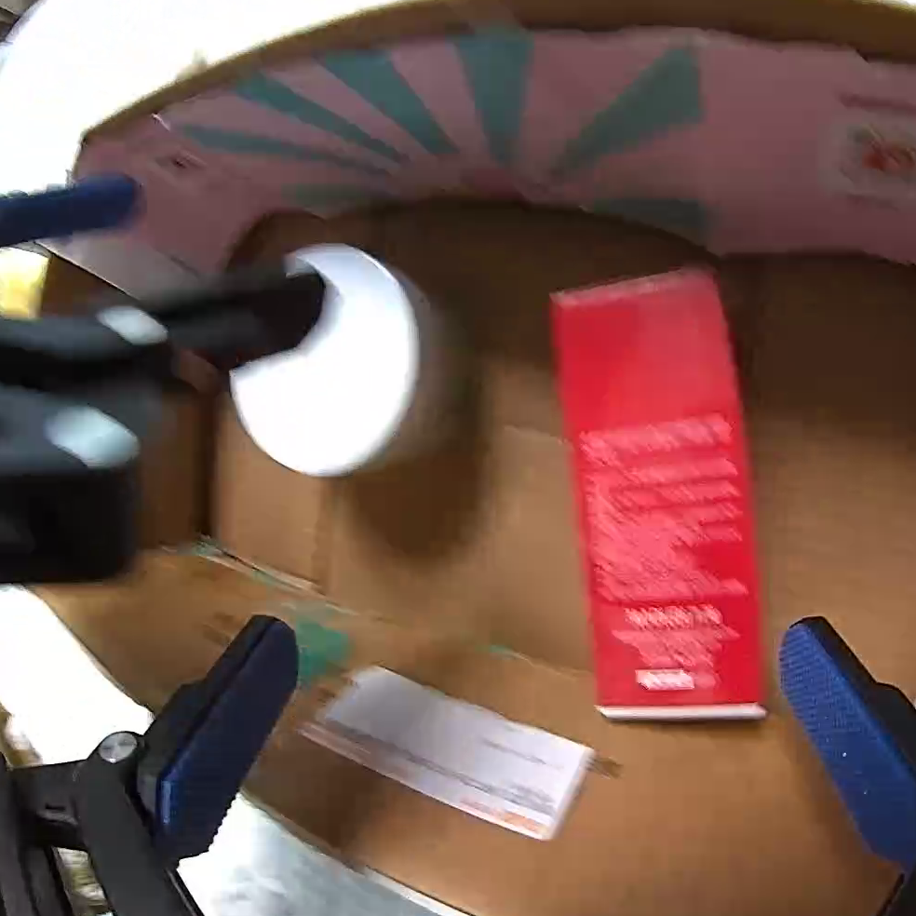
I'm wondering whether the red carton is less wide than 1 inch.
1) Yes
2) No
Answer: 2)
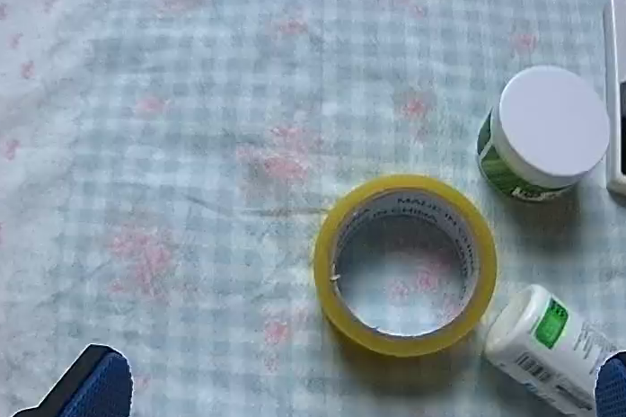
I'm wondering whether the yellow tape roll is less wide than 8.7 inches.
1) Yes
2) No
Answer: 1)
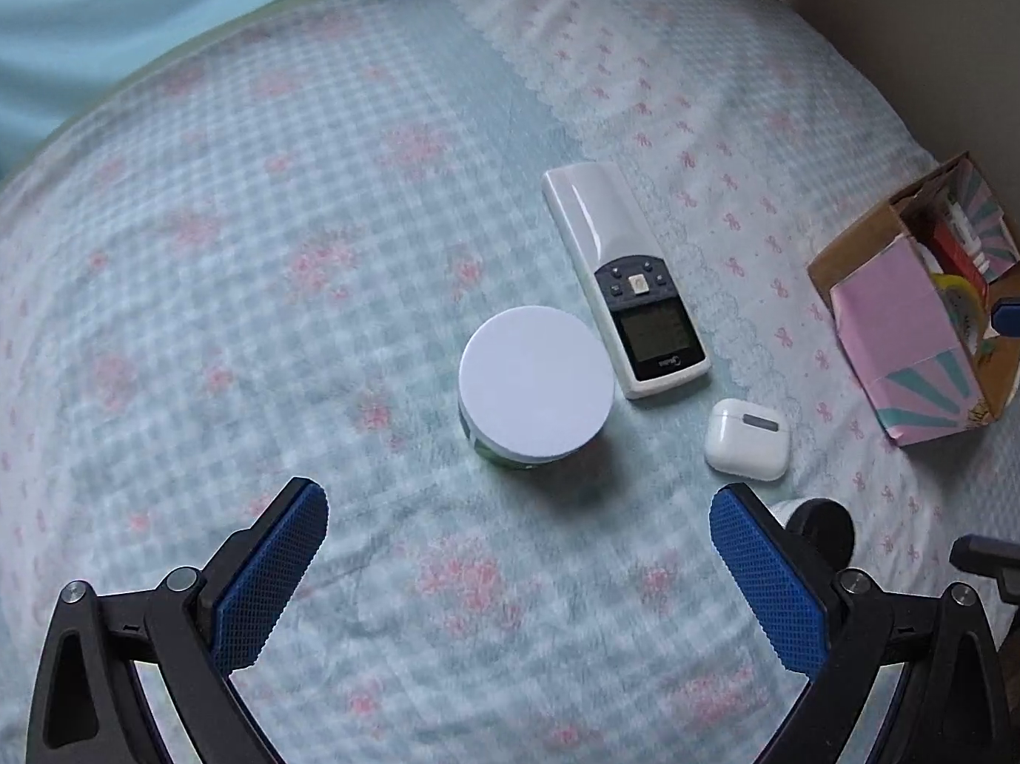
I'm wondering whether the white-lidded jar at (534, 371) is less wide than 4.5 inches.
1) No
2) Yes
Answer: 2)
